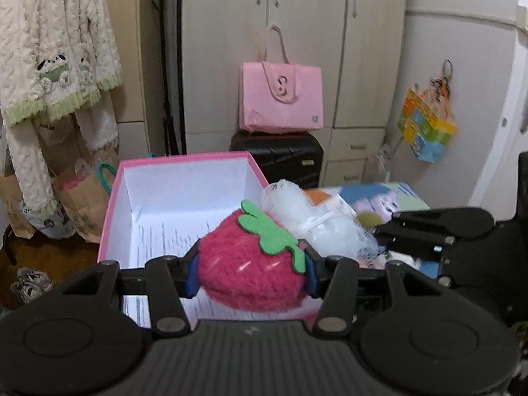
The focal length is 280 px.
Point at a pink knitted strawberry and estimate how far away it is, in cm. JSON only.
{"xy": [251, 267], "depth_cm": 11.8}
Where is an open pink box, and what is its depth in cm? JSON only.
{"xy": [114, 196], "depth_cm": 32.5}
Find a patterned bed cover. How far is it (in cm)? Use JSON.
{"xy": [383, 200], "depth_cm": 45.9}
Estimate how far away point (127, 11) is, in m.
0.888
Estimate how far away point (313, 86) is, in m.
1.013
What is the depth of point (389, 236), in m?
0.200
